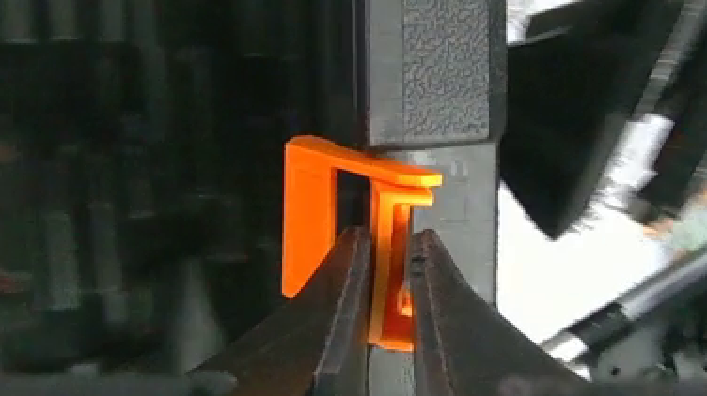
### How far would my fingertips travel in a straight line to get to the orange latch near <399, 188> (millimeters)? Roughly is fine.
15 millimeters

